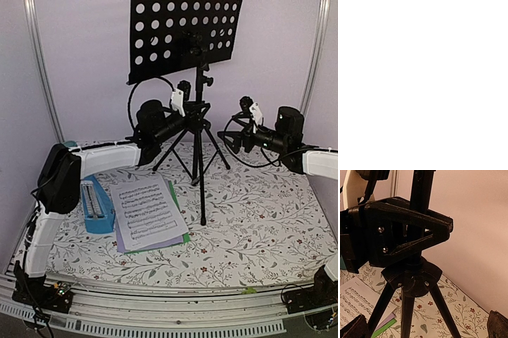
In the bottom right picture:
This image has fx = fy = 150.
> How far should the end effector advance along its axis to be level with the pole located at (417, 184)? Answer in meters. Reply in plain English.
Still 0.072 m.
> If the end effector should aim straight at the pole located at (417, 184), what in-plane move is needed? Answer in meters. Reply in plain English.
Go 0.009 m left and 0.086 m up.
